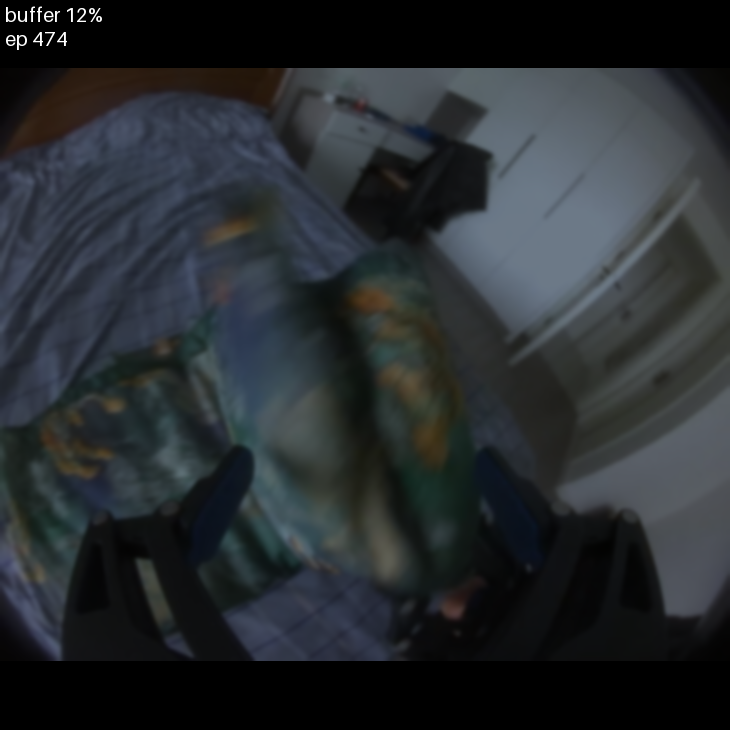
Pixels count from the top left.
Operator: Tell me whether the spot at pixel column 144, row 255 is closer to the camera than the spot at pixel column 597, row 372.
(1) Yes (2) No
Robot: (1)
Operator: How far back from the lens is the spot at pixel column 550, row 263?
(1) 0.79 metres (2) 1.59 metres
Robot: (2)
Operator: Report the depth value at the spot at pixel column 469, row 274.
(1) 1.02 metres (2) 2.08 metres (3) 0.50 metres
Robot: (2)
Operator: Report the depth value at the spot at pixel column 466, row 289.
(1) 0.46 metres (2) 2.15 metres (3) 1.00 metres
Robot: (2)
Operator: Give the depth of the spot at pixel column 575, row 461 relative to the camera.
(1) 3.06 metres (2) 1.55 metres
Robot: (2)
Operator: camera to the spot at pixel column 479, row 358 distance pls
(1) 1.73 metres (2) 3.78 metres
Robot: (1)
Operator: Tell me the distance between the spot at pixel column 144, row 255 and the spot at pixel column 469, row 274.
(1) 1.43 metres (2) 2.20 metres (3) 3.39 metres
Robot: (2)
